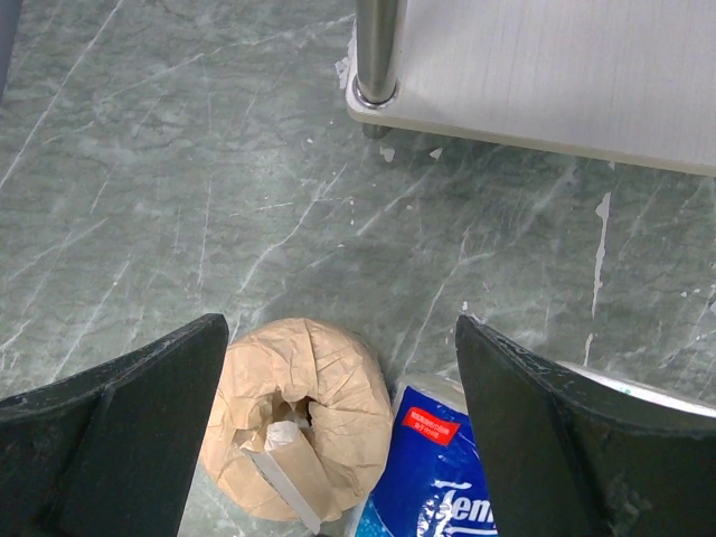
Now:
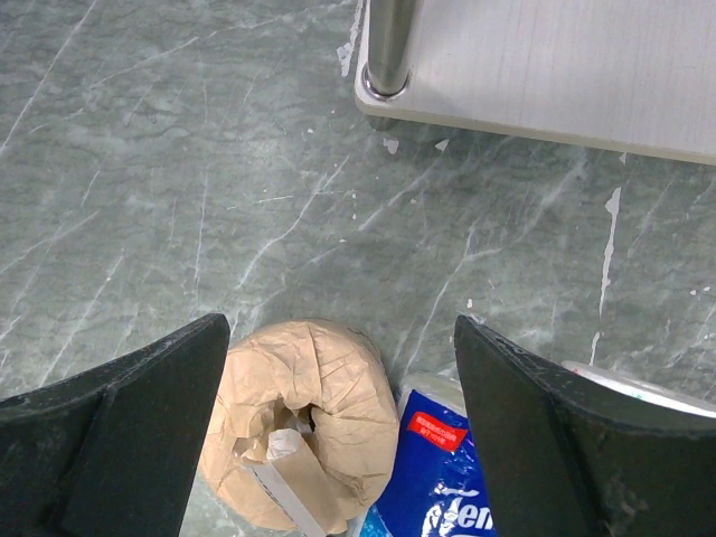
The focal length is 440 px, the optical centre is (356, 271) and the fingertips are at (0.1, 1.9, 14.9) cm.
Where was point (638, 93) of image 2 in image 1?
[616, 104]
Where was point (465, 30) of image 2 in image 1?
[451, 44]
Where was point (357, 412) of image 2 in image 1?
[351, 404]
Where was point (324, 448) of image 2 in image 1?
[320, 439]
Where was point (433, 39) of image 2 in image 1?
[420, 52]
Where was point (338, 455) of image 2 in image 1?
[333, 445]
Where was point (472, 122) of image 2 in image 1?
[458, 130]
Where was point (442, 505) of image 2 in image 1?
[436, 497]
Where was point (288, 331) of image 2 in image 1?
[286, 327]
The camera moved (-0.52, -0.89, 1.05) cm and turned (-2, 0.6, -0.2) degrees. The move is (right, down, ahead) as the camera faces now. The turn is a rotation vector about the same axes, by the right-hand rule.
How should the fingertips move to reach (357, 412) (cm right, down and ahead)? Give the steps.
Same point in image 1: (351, 404)
Lens distortion: small
With the camera's turn undone = (351, 404) rotated by (2, -0.6, 0.2) degrees = (346, 387)
Shift in y = 387 - 412 = -25 px
Pixels from centre = 387 - 271 = 116 px
Depth = (focal length * move down - pixels from centre * move ahead) / shift = (440 * (-0.89) - 116 * 1.05) / (-25) = (-391.6 - 121.8) / (-25) = -513.4 / (-25) = 20.5 cm
Right of the camera = (x - centre x) * depth / focal length = (357 - 356) * 20.5 / 440 = 0.0 cm
Down from the camera = (y - centre y) * depth / focal length = (412 - 271) * 20.5 / 440 = 6.6 cm
Offset = (right, down, depth) - fingertips = (0.0, 6.6, 20.5) - (0.1, 1.9, 14.9) = (-0.1, 4.7, 5.6) cm
Would closing now pinch that exact spot? no
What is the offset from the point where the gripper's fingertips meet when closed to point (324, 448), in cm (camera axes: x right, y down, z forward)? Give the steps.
Same point in image 1: (320, 439)
Lens distortion: small
With the camera's turn undone = (320, 439) rotated by (2, -0.6, 0.2) degrees = (315, 422)
Shift in y = 422 - 448 = -26 px
Pixels from centre = 422 - 271 = 151 px
Depth = (focal length * move down - pixels from centre * move ahead) / shift = (440 * (-0.89) - 151 * 1.05) / (-26) = (-391.6 - 158.55) / (-26) = -550.15 / (-26) = 21.2 cm
Right of the camera = (x - centre x) * depth / focal length = (324 - 356) * 21.2 / 440 = -1.5 cm
Down from the camera = (y - centre y) * depth / focal length = (448 - 271) * 21.2 / 440 = 8.5 cm
Offset = (right, down, depth) - fingertips = (-1.5, 8.5, 21.2) - (0.1, 1.9, 14.9) = (-1.6, 6.6, 6.3) cm
Would closing now pinch that exact spot? no
